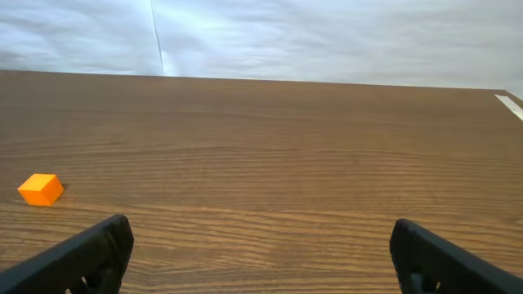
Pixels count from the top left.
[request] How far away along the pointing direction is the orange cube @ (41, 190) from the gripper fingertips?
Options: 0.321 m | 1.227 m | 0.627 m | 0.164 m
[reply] 0.164 m
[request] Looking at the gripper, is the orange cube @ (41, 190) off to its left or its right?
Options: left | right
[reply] left
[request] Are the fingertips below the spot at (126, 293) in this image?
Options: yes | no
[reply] no
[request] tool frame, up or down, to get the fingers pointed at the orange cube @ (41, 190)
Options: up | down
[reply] down
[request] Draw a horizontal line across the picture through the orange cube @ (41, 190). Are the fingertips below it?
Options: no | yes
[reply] yes
